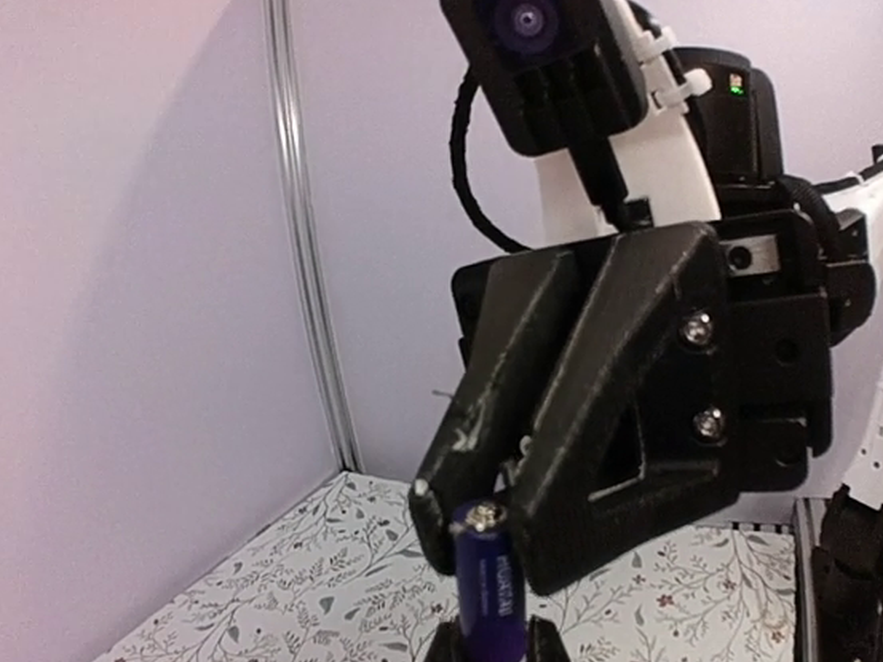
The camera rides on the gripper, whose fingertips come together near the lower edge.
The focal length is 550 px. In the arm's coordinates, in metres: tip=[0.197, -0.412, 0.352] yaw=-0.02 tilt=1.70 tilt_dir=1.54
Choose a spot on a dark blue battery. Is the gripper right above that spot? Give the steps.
Dark blue battery: at (489, 573)
Spot straight below the gripper: (496, 642)
Offset right in the picture ≈ 0.002 m
Offset up in the picture ≈ -0.015 m, after correcting for the viewing angle (in raw pixels, the point is above the landing spot)
Picture right, in the arm's axes = (cos(yaw), sin(yaw)) = (cos(-0.02), sin(-0.02)) = (1.000, -0.020)
Picture up, in the arm's axes = (-sin(yaw), cos(yaw)) = (0.020, 1.000)
Move = offset right × picture right + offset up × picture up = 0.002 × (1.000, -0.020) + (-0.015) × (0.020, 1.000) = (0.002, -0.015) m
Goal = tip + move = (0.197, -0.412) + (0.002, -0.015) = (0.199, -0.427) m
Distance to move = √(0.002² + (-0.015)²) = 0.015 m
Lined up (within 0.02 m)? 0.015 < 0.02, so yes
